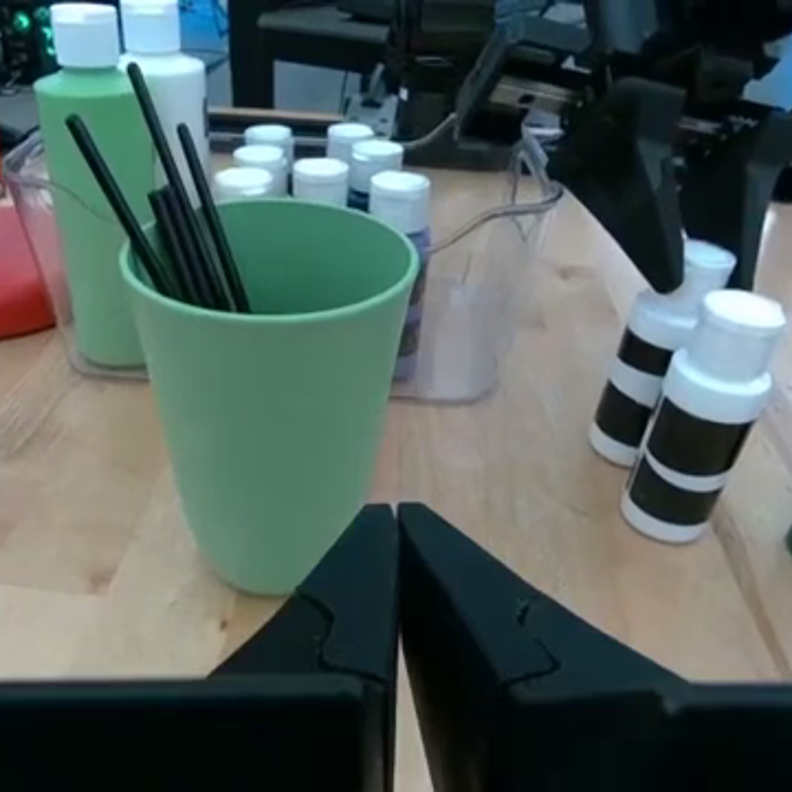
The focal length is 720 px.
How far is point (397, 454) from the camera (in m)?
0.33
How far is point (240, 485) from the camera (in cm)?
22.2
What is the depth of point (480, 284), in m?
0.32
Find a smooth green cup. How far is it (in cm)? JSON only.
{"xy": [269, 397], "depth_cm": 19.7}
